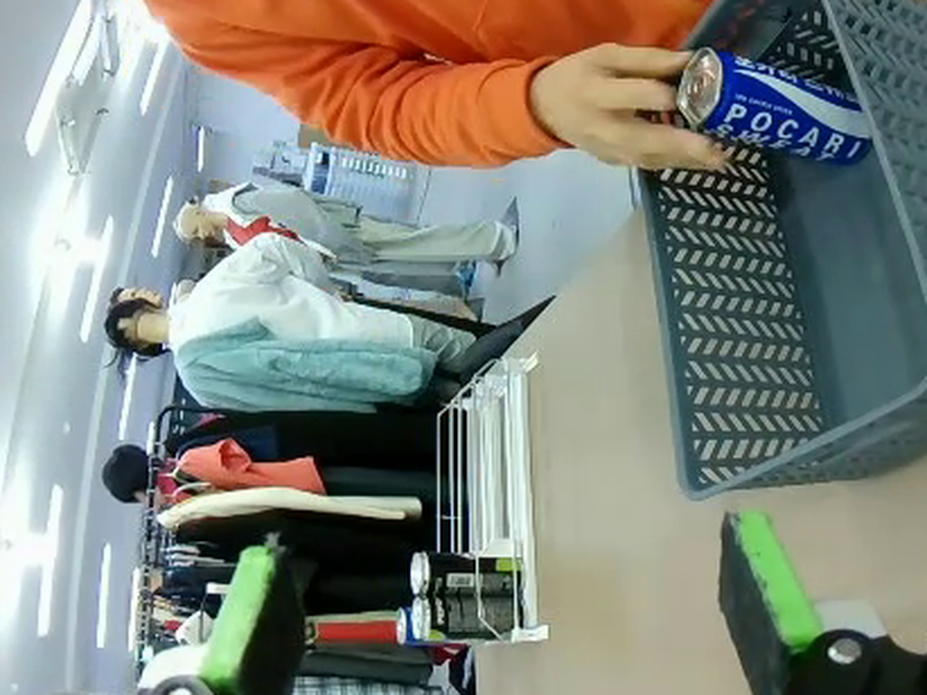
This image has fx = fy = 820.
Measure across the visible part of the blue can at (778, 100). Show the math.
Real size ≈ 5.1 cm
Edges: (767, 148), (785, 73)
Size in pixels = √((785 − 767)² + (148 − 73)²) = 77 px
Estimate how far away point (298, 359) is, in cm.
214.5
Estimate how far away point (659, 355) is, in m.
0.826
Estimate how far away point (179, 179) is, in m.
5.405
